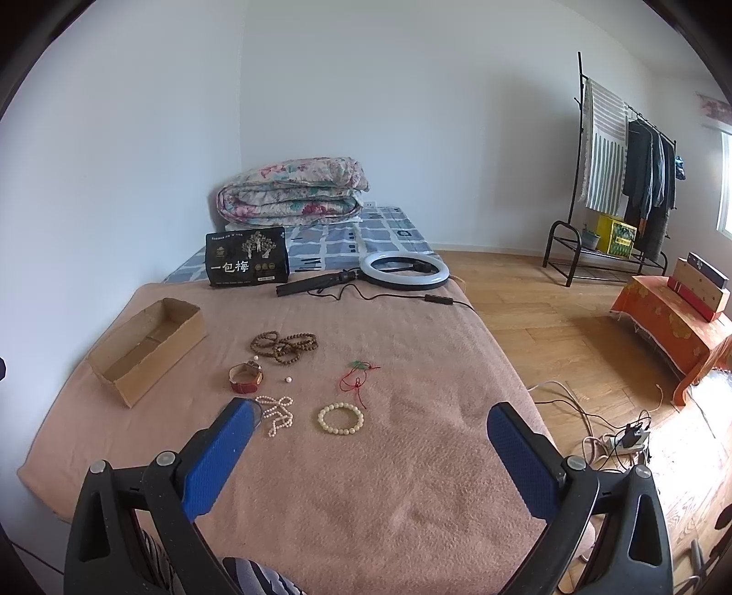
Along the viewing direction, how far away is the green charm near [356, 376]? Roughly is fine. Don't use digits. four hundred fifty-three millimetres
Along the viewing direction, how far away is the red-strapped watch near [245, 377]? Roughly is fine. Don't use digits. four hundred thirty-nine millimetres
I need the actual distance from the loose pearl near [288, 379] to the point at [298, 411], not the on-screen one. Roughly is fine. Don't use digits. sixty-five millimetres
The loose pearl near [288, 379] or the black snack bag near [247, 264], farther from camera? the black snack bag
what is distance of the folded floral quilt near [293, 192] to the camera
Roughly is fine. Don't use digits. one thousand two hundred sixteen millimetres
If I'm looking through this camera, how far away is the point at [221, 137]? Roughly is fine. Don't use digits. one thousand one hundred fifty-two millimetres
